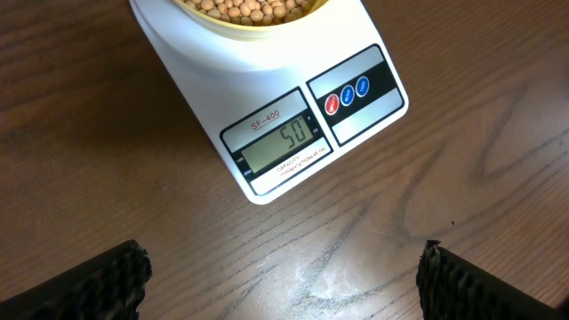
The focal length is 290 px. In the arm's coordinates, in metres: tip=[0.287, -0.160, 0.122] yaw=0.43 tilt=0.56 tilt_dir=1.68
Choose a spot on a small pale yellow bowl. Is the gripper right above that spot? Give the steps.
Small pale yellow bowl: pixel (236, 31)
Spot straight below the gripper: (252, 215)
Offset right in the image ≈ -0.017 m
Offset up in the image ≈ 0.108 m
Image right, in the arm's axes = (cos(yaw), sin(yaw)) = (cos(0.43), sin(0.43)) = (0.909, 0.417)
Image up, in the arm's axes = (-sin(yaw), cos(yaw)) = (-0.417, 0.909)
Move = offset right · image right + offset up · image up = -0.017 · (0.909, 0.417) + 0.108 · (-0.417, 0.909) = (-0.060, 0.091) m
Goal = tip + move = (0.287, -0.160) + (-0.060, 0.091) = (0.227, -0.069) m
Distance to move = √((-0.060)² + 0.091²) = 0.109 m
Lined up (within 0.02 m)? 0.109 ≥ 0.02, so no
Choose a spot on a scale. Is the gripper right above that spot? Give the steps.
Scale: pixel (293, 96)
Spot straight below the gripper: (252, 215)
Offset right in the image ≈ 0.026 m
Offset up in the image ≈ 0.087 m
Image right, in the arm's axes = (cos(yaw), sin(yaw)) = (cos(0.43), sin(0.43)) = (0.909, 0.417)
Image up, in the arm's axes = (-sin(yaw), cos(yaw)) = (-0.417, 0.909)
Move = offset right · image right + offset up · image up = 0.026 · (0.909, 0.417) + 0.087 · (-0.417, 0.909) = (-0.013, 0.090) m
Goal = tip + move = (0.287, -0.160) + (-0.013, 0.090) = (0.274, -0.070) m
Distance to move = √((-0.013)² + 0.090²) = 0.091 m
Lined up (within 0.02 m)? 0.091 ≥ 0.02, so no
